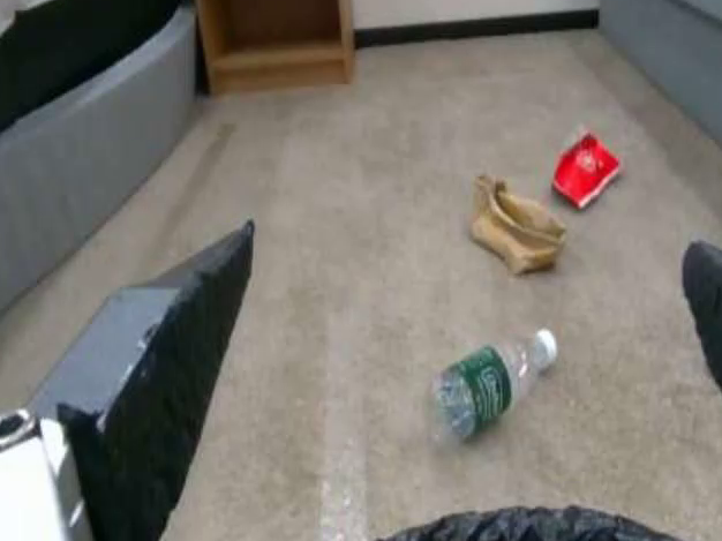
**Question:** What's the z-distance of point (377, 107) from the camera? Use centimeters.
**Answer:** Around 144.7 centimeters.

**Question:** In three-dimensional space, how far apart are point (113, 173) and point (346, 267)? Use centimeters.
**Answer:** Around 51.5 centimeters.

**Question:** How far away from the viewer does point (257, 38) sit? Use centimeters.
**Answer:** Around 181.2 centimeters.

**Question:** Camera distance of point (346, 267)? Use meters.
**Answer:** Around 0.912 meters.

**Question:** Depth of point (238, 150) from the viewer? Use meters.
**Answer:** Around 1.324 meters.

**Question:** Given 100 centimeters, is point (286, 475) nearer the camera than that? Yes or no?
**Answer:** Yes.

